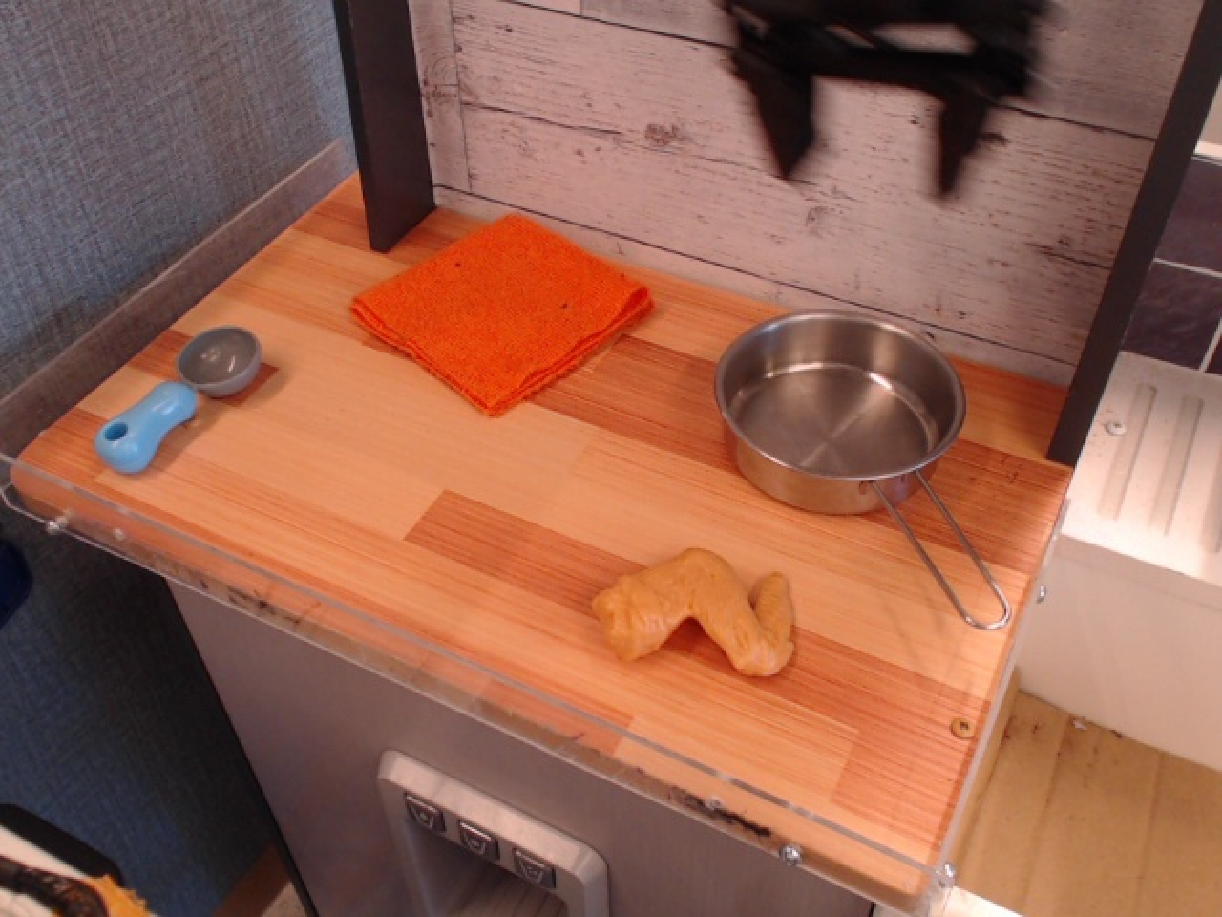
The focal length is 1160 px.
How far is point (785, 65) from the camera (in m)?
0.38
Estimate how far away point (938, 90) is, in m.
0.35
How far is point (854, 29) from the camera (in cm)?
34.5
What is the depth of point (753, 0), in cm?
36.3
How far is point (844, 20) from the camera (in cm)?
34.6
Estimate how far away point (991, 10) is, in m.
0.33
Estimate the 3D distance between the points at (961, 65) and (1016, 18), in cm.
2.1
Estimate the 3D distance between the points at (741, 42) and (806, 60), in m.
0.02
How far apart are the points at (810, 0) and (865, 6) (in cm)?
1.8
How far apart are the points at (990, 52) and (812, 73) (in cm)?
5.9
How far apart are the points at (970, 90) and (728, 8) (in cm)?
8.4
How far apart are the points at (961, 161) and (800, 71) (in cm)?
6.0
